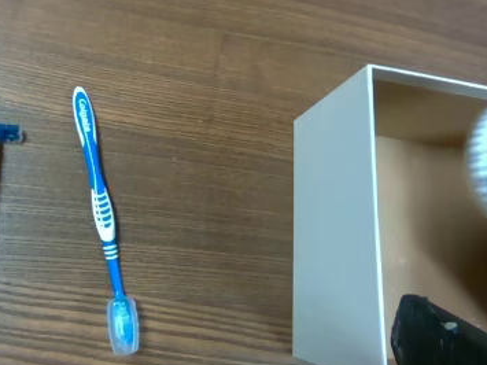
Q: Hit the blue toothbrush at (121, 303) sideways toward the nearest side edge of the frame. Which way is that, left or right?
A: left
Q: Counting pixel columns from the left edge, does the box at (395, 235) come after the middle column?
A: yes
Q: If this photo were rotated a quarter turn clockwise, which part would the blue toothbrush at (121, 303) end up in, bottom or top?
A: top
